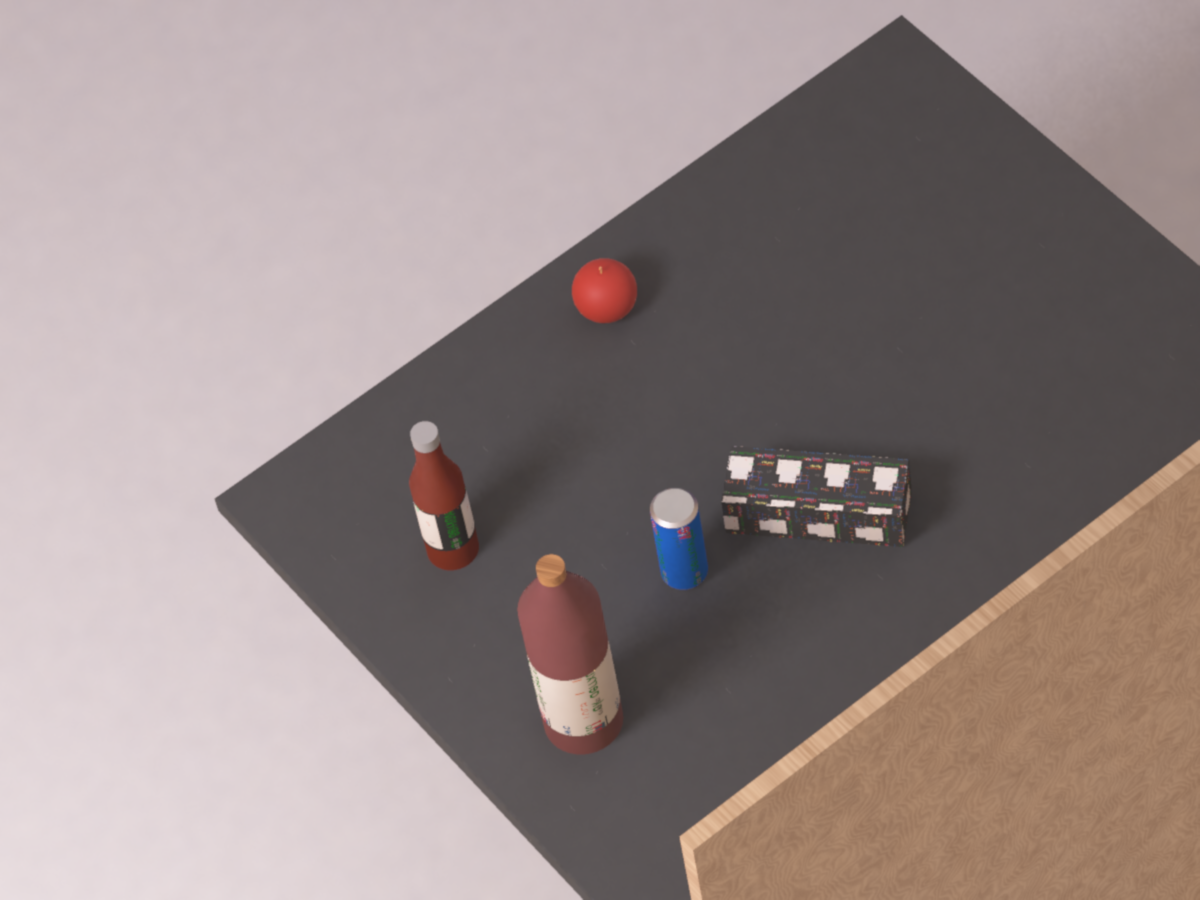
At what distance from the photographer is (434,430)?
178.88 inches

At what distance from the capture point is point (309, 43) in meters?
6.056

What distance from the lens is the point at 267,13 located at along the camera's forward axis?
6098 mm

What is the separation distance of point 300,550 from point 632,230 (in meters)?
0.573

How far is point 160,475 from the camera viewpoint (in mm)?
5649

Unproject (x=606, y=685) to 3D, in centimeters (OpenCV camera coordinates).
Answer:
(0.7, 25.3, 448.0)

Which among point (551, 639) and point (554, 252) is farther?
point (554, 252)

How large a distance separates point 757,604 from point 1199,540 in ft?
1.922

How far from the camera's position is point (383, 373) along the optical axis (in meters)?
5.706

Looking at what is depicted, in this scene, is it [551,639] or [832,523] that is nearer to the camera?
[551,639]

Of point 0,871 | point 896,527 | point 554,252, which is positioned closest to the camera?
point 896,527

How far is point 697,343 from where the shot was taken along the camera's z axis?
15.937 feet

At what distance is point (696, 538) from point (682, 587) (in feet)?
0.281

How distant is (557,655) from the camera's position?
14.410ft

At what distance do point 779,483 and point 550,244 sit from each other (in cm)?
121.9

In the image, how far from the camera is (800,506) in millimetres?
4636

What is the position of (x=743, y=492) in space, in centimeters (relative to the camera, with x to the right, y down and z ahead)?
(16.0, 4.7, 465.4)
